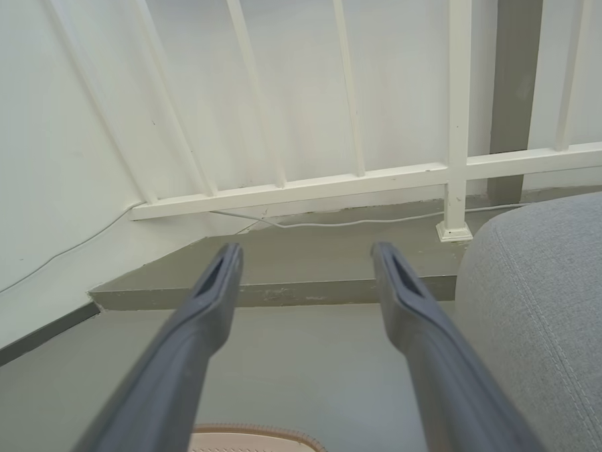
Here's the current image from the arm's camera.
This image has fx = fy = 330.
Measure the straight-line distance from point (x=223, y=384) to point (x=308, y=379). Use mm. They're about 169 mm apart.
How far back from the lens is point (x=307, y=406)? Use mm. I'd say 569 mm.
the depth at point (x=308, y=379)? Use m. 0.612 m, roughly.
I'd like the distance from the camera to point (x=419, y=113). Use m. Around 0.846 m.
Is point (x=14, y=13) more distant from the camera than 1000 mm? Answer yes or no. no
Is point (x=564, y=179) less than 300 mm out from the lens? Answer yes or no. no
